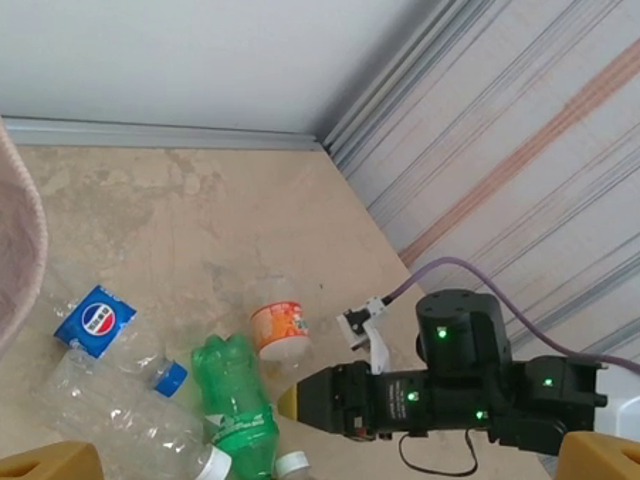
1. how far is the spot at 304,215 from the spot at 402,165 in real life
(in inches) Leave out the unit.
9.6
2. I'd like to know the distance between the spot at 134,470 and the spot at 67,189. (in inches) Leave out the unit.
12.3
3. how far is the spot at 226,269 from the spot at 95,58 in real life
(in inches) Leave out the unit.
12.0
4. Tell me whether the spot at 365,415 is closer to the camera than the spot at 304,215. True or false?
True.
